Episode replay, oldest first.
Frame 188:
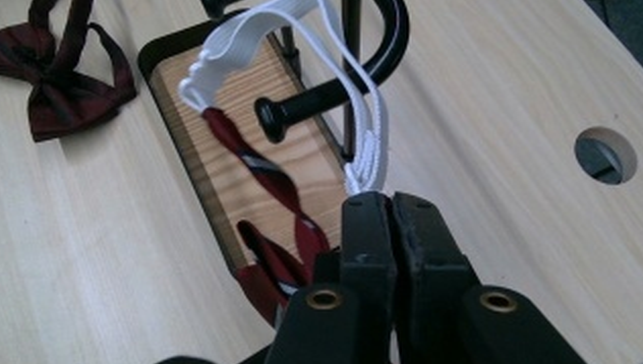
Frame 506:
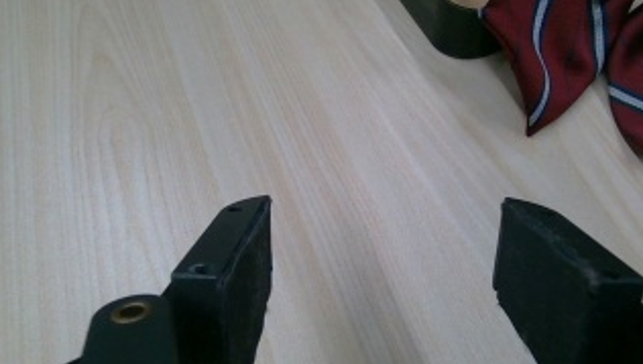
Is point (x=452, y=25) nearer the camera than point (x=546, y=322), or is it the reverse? point (x=546, y=322)
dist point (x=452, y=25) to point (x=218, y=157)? 125 mm
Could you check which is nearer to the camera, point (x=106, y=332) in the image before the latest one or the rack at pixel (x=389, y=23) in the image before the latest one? the rack at pixel (x=389, y=23) in the image before the latest one
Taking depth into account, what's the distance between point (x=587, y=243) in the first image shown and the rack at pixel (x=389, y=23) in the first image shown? 259 mm
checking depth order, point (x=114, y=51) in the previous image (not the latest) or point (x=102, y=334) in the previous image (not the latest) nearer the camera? point (x=102, y=334) in the previous image (not the latest)
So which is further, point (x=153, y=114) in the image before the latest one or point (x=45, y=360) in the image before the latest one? point (x=153, y=114) in the image before the latest one
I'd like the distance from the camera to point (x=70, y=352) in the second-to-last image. 275 mm
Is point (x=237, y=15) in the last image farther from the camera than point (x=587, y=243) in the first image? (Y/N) N
